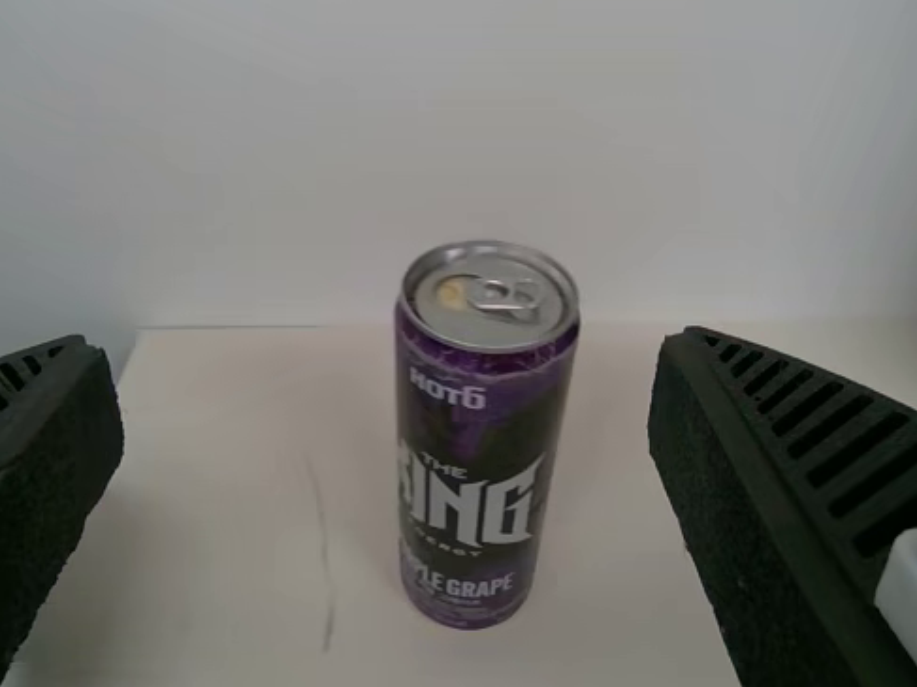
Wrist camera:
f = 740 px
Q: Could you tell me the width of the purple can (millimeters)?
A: 52
